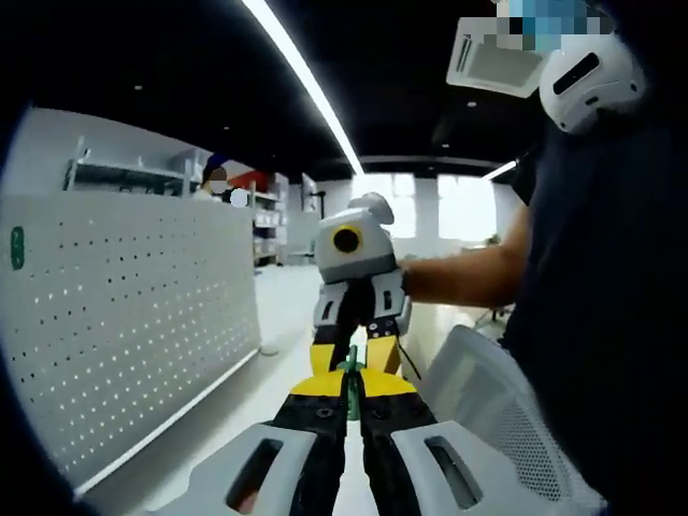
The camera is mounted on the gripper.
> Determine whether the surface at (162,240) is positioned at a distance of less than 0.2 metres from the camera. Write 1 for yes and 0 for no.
0
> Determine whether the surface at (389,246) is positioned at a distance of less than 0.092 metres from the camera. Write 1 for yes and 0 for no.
0
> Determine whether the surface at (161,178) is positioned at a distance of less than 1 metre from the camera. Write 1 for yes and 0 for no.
0
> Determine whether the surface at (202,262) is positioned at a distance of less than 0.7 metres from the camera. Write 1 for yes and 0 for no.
1
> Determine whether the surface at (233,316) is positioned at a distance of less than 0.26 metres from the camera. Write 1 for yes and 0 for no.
0
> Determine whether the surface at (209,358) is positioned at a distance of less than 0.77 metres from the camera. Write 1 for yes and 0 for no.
1
